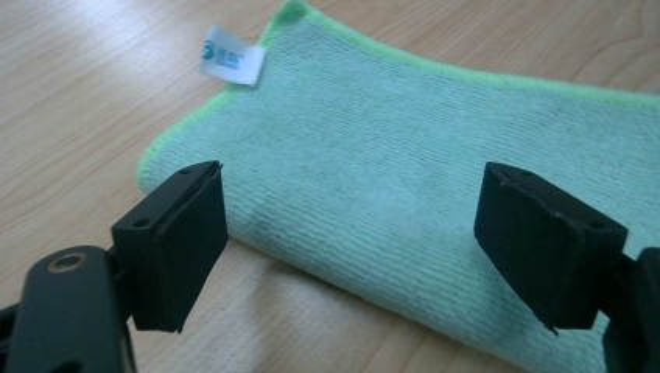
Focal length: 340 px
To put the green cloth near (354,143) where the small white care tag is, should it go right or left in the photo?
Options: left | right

left

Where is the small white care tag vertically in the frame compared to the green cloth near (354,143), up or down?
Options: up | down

up

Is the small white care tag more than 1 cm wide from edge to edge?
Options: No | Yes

Yes

